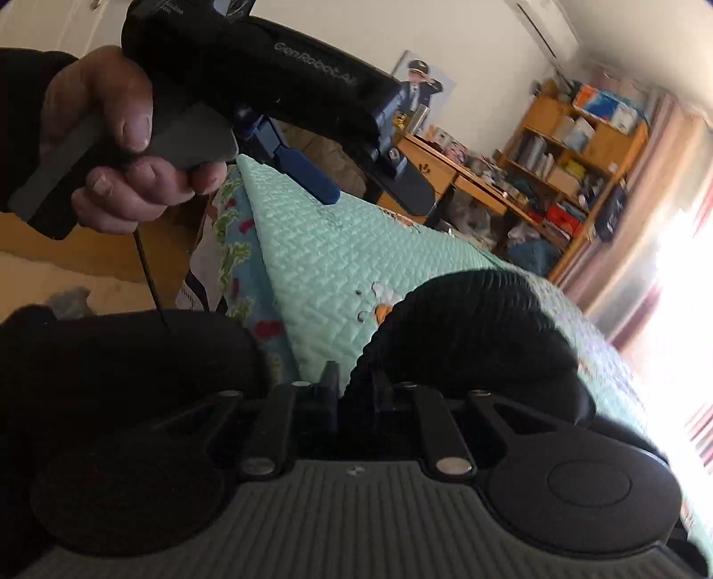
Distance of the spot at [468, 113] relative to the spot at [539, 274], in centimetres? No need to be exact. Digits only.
130
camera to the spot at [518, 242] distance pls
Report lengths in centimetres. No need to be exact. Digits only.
231
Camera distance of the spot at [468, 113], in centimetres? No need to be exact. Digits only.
209
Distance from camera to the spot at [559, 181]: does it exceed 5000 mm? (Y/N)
N
